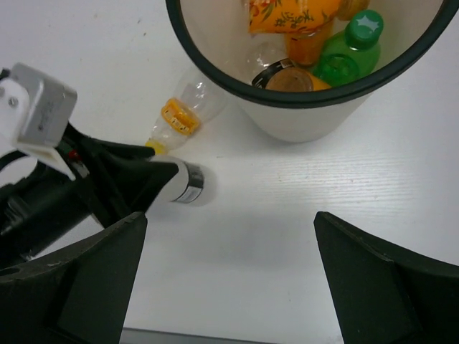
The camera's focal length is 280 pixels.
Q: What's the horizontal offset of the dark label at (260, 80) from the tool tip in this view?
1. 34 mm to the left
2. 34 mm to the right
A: 2.
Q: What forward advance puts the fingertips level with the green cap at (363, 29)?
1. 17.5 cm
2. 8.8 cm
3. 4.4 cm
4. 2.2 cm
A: 1.
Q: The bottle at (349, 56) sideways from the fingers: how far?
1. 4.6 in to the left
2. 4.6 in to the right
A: 2.
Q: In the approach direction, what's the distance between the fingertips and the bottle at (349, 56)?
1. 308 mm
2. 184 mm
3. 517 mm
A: 2.
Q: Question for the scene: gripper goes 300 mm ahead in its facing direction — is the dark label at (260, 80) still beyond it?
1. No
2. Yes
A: 1.
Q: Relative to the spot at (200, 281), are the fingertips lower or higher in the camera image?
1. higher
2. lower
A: 1.
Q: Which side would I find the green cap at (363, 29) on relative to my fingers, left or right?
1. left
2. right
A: 2.
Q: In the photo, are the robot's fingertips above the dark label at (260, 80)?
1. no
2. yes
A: 1.
